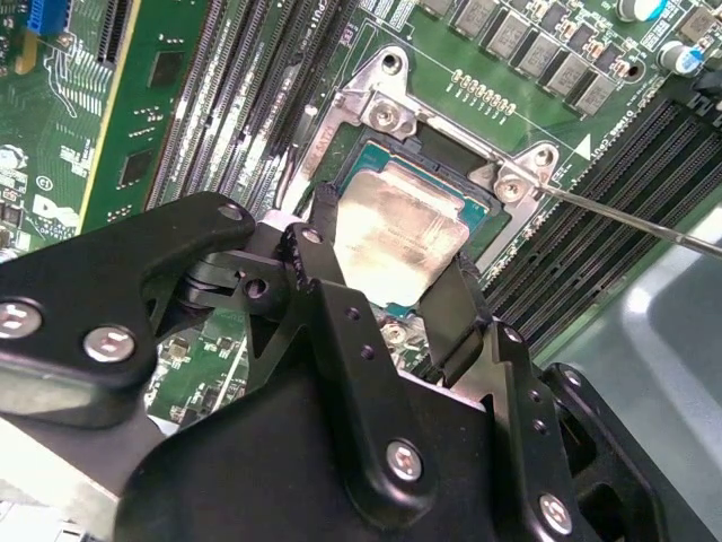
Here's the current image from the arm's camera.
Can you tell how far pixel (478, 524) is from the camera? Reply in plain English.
Pixel (478, 524) has a depth from the camera of 6.7 centimetres.
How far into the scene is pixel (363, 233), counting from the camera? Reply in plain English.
The distance from the camera to pixel (363, 233) is 14.3 centimetres.
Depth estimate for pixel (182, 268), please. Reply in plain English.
From the lens, pixel (182, 268) is about 8.7 centimetres away.
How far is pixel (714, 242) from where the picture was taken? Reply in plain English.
From where the picture was taken, pixel (714, 242) is about 15.2 centimetres away.
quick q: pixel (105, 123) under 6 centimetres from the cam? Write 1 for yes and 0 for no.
0
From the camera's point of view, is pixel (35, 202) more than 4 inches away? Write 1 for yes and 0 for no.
1
